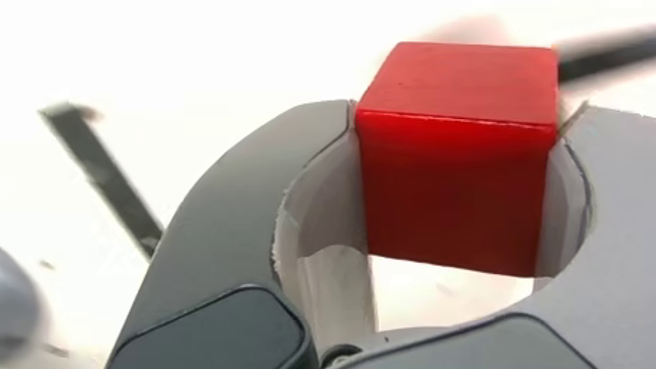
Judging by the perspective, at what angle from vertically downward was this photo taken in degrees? 36°
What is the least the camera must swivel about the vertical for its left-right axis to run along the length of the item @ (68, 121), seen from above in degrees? 68°
